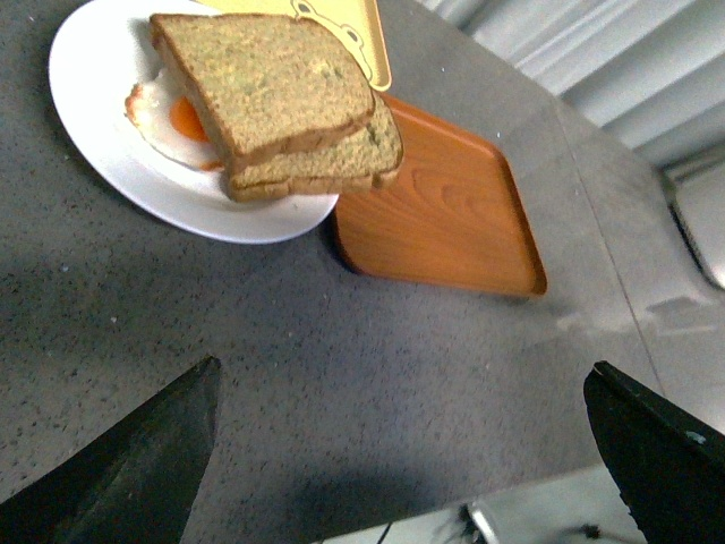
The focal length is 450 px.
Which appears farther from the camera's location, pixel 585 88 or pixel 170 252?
pixel 585 88

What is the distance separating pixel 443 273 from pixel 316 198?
0.16 m

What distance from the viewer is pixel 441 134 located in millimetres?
542

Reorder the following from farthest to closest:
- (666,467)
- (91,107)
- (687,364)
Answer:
1. (687,364)
2. (91,107)
3. (666,467)

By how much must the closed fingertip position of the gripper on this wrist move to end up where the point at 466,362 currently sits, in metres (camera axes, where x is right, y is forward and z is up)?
(0.085, 0.306, -0.054)

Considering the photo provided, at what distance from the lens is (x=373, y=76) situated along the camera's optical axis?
50.2cm

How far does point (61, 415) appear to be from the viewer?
0.700ft

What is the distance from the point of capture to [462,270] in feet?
1.50

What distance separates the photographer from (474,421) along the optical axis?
1.259 feet

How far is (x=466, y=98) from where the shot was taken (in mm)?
629

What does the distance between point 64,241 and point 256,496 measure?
0.575 feet

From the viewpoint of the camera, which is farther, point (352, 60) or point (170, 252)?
point (352, 60)

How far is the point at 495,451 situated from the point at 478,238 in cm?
22.3

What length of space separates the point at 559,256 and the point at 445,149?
215 mm

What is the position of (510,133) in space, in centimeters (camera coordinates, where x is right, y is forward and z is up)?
(22.0, 66.7, 21.5)

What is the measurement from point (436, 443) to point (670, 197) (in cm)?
105.3

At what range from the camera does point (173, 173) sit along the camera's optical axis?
11.61 inches

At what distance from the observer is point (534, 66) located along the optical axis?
0.81m

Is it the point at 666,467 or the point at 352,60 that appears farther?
the point at 352,60

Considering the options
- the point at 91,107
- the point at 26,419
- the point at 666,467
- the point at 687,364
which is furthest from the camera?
the point at 687,364

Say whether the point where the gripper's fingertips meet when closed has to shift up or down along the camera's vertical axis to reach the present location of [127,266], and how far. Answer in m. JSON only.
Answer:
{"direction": "up", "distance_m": 0.028}

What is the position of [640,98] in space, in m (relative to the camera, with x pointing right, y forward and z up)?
(0.586, 0.941, 0.379)

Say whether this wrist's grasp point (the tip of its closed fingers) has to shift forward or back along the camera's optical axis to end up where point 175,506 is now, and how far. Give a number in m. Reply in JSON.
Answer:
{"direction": "back", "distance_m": 0.020}

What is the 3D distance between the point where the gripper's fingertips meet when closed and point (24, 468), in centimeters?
19.6

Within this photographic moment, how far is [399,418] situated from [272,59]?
0.896 feet

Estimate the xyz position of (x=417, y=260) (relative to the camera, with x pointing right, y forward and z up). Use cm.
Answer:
(5.1, 41.9, 1.7)

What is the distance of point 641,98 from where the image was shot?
942 millimetres
